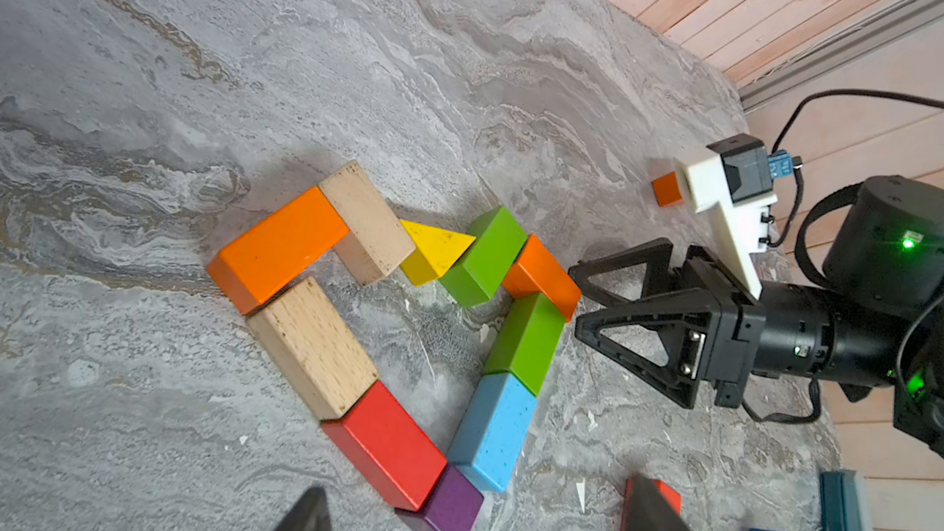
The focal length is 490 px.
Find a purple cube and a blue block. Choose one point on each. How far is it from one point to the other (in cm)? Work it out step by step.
Purple cube: at (444, 517), depth ≈ 25.0 cm
Blue block: at (484, 450), depth ≈ 27.5 cm
Difference across the image ≈ 2.9 cm
Depth difference = 27.5 - 25.0 = 2.5 cm
Distance = √(difference across the image² + depth difference²) = √(2.9² + 2.5²) = 3.8 cm
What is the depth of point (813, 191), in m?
0.78
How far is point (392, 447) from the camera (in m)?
0.24
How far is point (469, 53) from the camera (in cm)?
40.5
